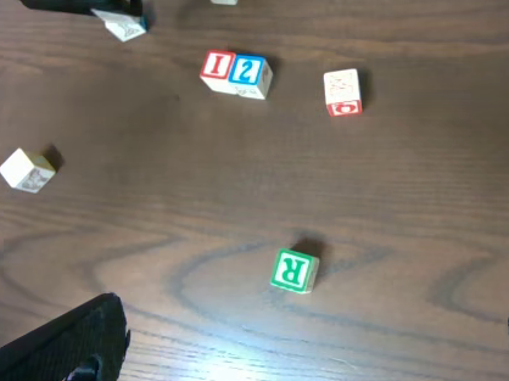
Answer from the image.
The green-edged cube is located 22 cm from the end effector's fingertips.
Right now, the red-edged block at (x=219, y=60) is 33 cm from the gripper tips.
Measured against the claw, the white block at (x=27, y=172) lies left.
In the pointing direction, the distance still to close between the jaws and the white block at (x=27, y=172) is 28 cm.
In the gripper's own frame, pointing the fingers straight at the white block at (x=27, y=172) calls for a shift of 28 cm to the left and 8 cm down.
